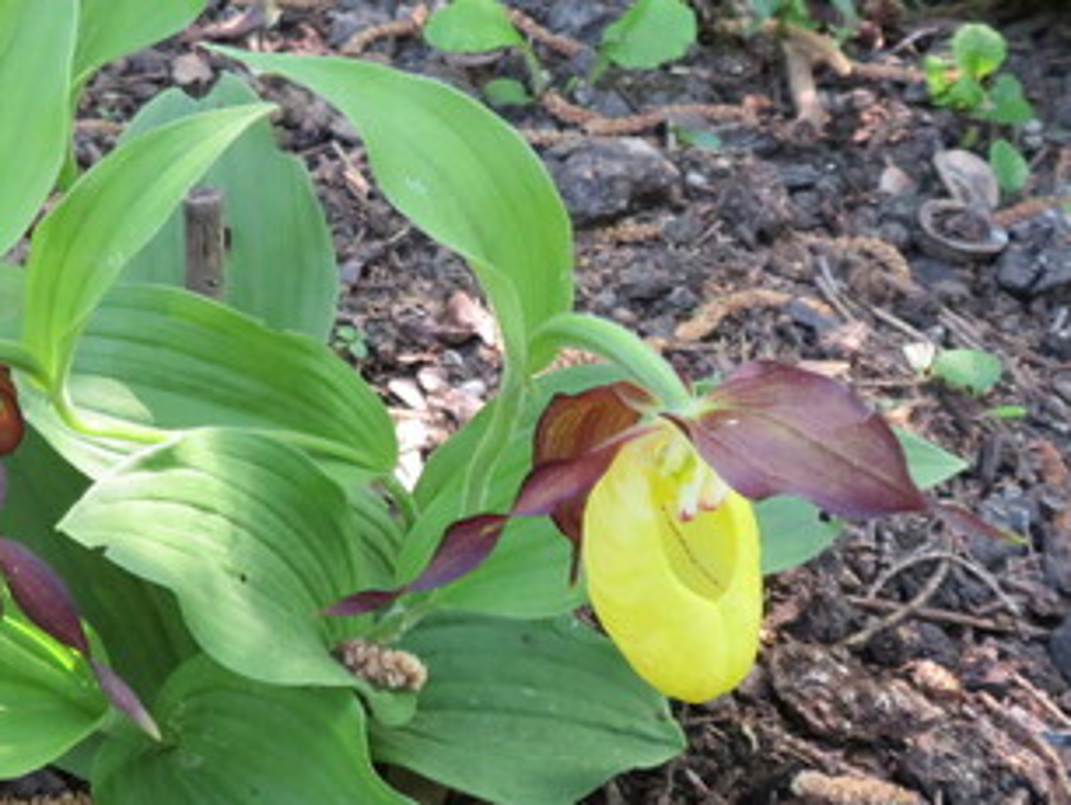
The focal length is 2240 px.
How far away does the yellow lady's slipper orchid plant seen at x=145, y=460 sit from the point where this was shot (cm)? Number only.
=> 26.0
